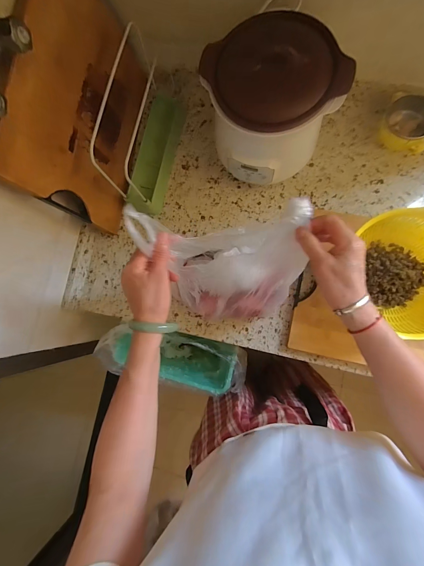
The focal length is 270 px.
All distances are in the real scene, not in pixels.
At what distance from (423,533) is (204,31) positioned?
2.890ft

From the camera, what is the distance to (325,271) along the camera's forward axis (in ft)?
1.05

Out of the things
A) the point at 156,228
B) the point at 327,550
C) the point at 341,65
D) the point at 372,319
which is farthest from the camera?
the point at 341,65

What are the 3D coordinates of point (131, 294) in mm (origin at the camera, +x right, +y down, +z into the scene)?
(-106, 15, 350)

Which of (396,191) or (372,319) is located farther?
(396,191)

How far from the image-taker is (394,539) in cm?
18.9

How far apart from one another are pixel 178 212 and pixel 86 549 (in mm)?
555

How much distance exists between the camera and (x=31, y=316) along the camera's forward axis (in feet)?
1.74

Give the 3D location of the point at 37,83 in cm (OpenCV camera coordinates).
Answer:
(-25.3, -28.8, 38.8)

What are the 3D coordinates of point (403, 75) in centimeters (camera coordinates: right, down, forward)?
(38.9, -42.0, 54.3)

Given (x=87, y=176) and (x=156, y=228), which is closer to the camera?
(x=156, y=228)

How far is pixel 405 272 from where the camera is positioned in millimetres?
477

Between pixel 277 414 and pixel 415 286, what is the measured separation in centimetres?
34.3

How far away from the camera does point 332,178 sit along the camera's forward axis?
0.58 metres

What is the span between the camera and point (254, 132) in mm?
432

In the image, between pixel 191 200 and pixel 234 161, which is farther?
pixel 191 200

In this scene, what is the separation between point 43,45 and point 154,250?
34.4cm

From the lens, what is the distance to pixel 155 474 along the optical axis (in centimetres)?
122.5

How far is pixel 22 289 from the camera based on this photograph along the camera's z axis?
0.50 meters

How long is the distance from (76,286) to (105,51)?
0.47 m

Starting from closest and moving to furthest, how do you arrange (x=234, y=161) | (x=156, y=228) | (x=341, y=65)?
(x=156, y=228) → (x=341, y=65) → (x=234, y=161)

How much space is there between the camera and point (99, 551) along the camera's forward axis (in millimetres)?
260

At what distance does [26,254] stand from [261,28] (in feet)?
1.73
